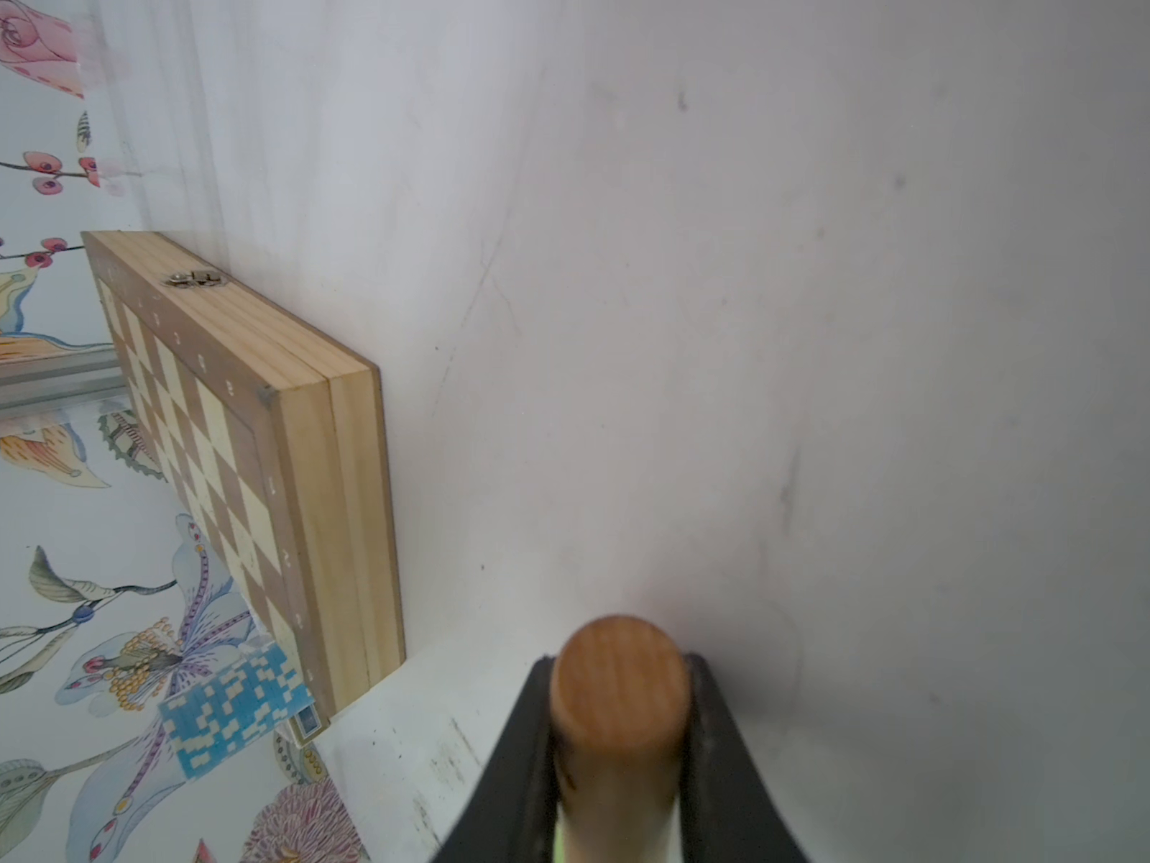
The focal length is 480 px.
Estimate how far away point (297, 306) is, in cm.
17.1
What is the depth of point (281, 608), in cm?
17.5
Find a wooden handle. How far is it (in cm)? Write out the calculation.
Position in the image: (618, 687)
Edge pixels: (556, 739), (683, 739)
Span in the image = 683 − 556 = 127 px
True span ≈ 1.8 cm
Distance from the camera = focal length × true span ÷ span in the image = 480 × 1.8 ÷ 127 = 6.8 cm
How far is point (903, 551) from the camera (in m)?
0.065
